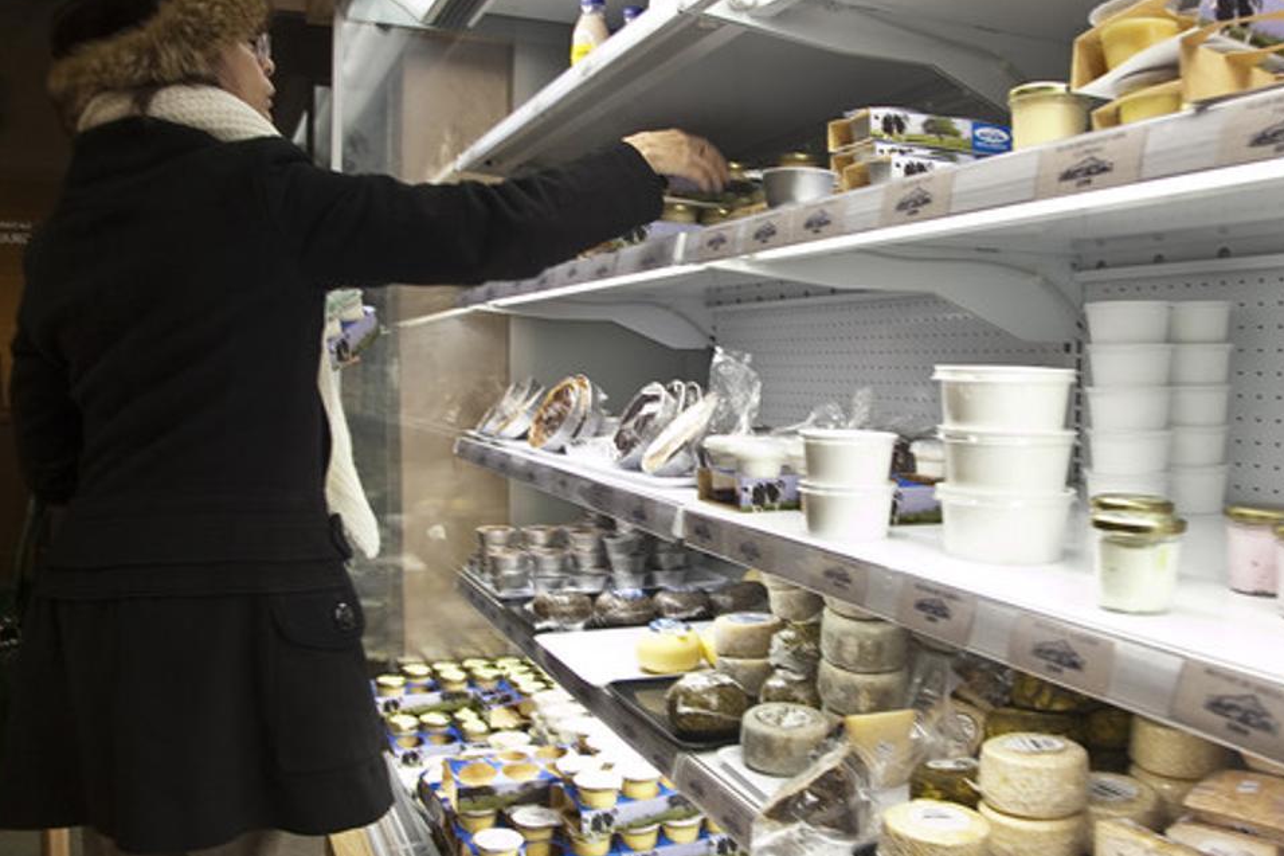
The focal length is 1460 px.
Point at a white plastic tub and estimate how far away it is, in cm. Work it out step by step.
Position in the image: (1005, 397)
Edges: (940, 395), (1065, 398)
Apparent size = √((1065 - 940)² + (398 - 395)²) = 125 px
True size ≈ 11.6 cm
Distance from the camera = focal length × true size / apparent size = 1460 × 11.6 / 125 = 135.5 cm
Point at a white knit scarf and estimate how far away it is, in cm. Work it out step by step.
Position in the image: (239, 129)
Edges: (171, 88), (378, 555)
Apparent size = √((378 - 171)² + (555 - 88)²) = 511 px
True size ≈ 57.2 cm
Distance from the camera = focal length × true size / apparent size = 1460 × 57.2 / 511 = 163.4 cm
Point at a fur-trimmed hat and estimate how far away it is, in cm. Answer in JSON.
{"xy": [148, 24], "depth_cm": 163.3}
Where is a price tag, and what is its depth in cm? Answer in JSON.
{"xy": [1249, 714], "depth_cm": 99.6}
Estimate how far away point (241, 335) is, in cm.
156.4
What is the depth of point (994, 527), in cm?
135.5
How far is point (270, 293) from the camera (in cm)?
157.5
